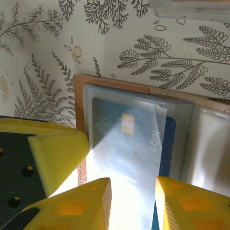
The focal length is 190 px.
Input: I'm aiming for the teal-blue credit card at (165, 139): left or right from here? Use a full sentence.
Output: The side of the gripper that the teal-blue credit card at (165, 139) is on is the right.
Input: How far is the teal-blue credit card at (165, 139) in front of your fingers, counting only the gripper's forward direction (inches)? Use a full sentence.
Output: For the fingertips to be even with the teal-blue credit card at (165, 139), the arm must advance 0.3 inches.
